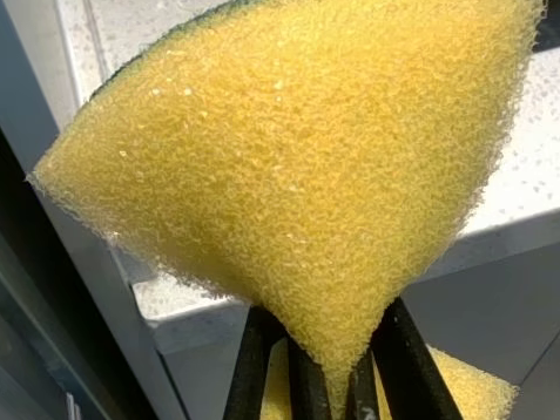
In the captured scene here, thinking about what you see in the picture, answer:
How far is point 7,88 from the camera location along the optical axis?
241 millimetres

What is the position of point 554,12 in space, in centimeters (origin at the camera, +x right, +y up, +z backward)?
(26.9, 19.1, -77.8)

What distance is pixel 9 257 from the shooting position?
0.893 ft

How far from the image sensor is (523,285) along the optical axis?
49.2 centimetres

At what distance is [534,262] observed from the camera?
464 mm

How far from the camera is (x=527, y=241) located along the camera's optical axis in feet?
1.328

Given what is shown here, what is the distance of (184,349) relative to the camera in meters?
0.395

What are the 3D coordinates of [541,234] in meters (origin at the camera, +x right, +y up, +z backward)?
(0.138, -0.013, -0.404)

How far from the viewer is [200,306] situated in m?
0.364

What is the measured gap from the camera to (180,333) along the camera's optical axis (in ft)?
1.239

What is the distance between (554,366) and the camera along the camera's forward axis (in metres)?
0.680
